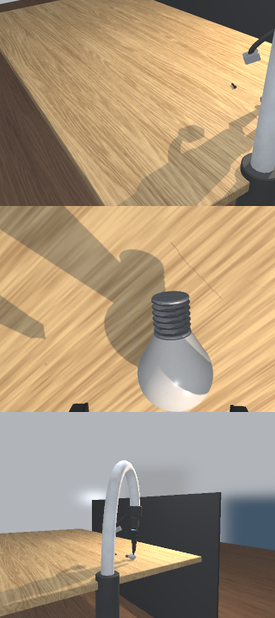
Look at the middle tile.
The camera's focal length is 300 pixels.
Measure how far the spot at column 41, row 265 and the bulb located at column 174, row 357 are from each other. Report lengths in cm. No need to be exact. Looks like 8 cm.
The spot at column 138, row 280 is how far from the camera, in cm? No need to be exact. Depth: 15 cm.
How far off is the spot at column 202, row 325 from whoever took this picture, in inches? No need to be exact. Estimated at 6 in.
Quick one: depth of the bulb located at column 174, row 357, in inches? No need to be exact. It's roughly 5 in from the lens.
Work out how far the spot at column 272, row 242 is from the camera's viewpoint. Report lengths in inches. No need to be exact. Around 5 in.
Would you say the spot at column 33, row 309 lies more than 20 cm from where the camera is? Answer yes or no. no
